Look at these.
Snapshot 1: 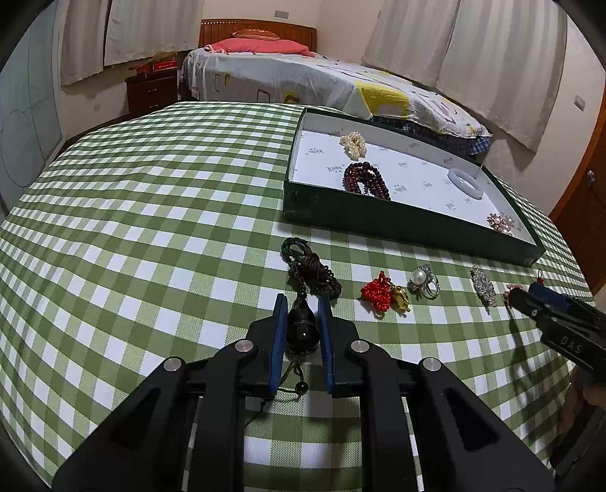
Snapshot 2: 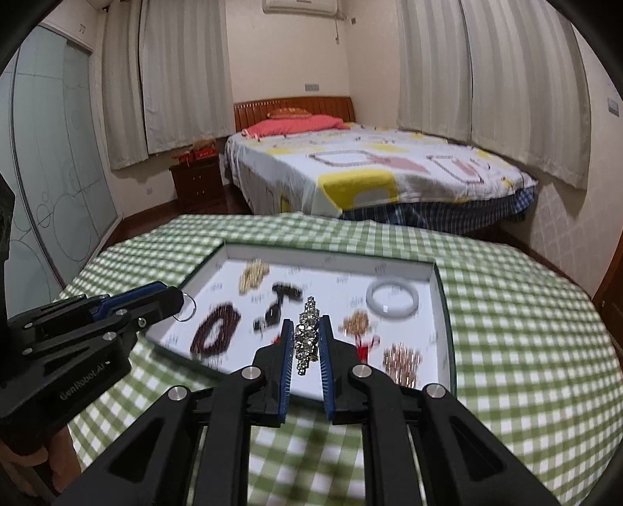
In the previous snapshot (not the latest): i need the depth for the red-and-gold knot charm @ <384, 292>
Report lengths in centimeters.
13.7

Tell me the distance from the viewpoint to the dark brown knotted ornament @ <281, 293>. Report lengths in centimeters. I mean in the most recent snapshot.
31.5

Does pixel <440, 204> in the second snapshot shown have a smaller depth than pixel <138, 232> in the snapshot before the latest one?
no

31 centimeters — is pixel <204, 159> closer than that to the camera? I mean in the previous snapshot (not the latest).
yes

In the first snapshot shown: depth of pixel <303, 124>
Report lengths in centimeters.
30.7

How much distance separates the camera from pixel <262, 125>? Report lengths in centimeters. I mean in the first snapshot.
31.1

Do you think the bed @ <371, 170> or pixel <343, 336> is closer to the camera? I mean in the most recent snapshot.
pixel <343, 336>

